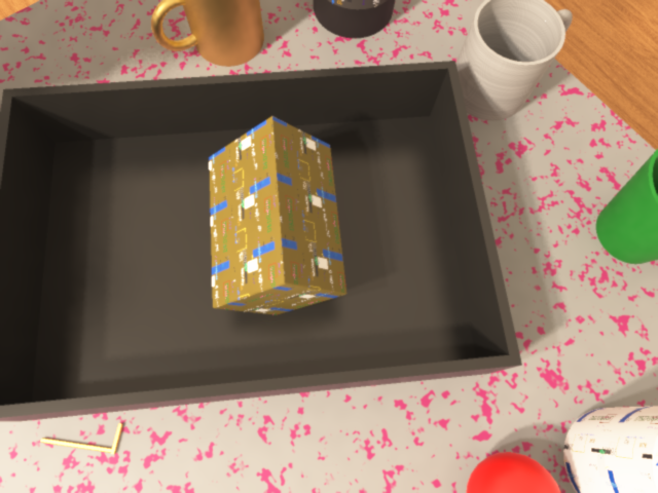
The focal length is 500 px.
Q: In this picture, how far from the camera is the box located at (275, 222), in inches? No need to be exact. Just the number.
A: 14
Q: Which of the mug located at (216, 29) and the hex key located at (87, 446) is at the greater distance from the camera?
A: mug
Q: Depth-wise, the point at (487, 101) or the point at (585, 470): which comes first?
A: point at (585, 470)
Q: What's the camera depth reading for the point at (266, 163), in inches? No need to be exact. Just the number.
A: 14
